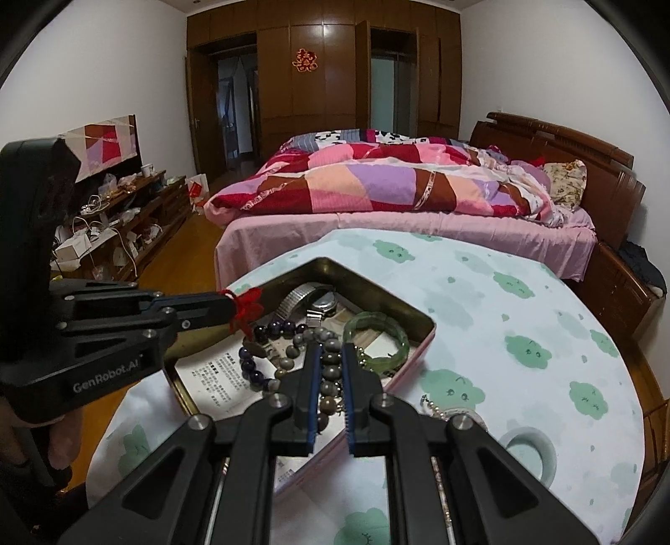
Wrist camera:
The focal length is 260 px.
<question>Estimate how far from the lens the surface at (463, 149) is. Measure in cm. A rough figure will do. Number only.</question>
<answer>122</answer>
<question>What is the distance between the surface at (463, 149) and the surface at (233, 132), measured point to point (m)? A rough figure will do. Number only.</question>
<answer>4.15</answer>
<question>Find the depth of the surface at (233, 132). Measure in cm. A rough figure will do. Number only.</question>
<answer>386</answer>
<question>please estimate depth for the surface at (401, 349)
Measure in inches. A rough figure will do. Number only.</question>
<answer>9</answer>
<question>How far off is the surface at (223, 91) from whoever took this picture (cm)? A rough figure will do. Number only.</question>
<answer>312</answer>
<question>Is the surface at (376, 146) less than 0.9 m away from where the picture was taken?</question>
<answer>no</answer>
